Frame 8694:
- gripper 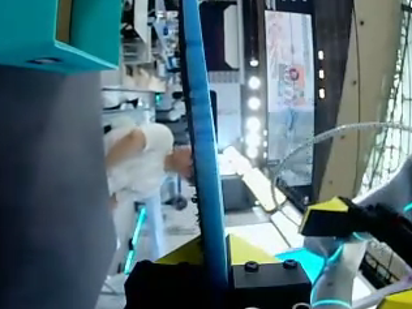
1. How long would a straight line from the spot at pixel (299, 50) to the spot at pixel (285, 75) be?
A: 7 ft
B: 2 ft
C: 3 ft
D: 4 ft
C: 3 ft
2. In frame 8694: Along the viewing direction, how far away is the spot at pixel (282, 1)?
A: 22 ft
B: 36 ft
A: 22 ft
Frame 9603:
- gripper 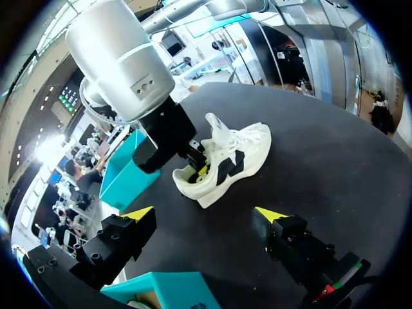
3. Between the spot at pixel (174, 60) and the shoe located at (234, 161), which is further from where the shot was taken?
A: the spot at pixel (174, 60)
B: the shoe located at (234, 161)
A: the spot at pixel (174, 60)
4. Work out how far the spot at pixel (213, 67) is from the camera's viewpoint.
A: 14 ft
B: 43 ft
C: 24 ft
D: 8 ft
A: 14 ft
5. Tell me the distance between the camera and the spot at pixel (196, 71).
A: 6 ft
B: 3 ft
A: 6 ft
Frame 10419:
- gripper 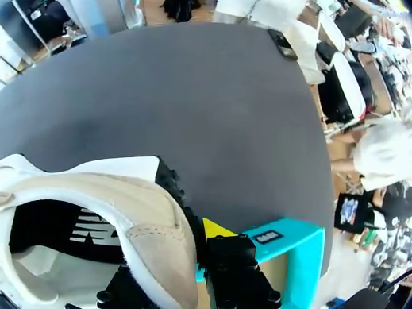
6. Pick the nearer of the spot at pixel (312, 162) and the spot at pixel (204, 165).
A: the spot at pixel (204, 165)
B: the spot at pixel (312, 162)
A: the spot at pixel (204, 165)
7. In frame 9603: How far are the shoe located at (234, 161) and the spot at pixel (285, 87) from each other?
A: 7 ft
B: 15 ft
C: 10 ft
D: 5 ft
A: 7 ft
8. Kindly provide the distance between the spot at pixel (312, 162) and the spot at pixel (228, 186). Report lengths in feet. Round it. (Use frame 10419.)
1 ft.
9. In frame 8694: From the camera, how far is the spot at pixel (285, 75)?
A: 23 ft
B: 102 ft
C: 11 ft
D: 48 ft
A: 23 ft
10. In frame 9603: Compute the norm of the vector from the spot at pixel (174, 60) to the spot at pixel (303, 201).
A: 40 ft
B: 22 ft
B: 22 ft
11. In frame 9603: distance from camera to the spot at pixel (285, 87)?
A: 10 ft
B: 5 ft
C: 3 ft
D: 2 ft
B: 5 ft
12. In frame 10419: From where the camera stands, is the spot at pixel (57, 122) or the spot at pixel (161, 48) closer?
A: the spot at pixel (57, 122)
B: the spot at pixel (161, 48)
A: the spot at pixel (57, 122)
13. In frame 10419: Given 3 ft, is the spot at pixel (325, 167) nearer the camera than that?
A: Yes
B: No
A: Yes
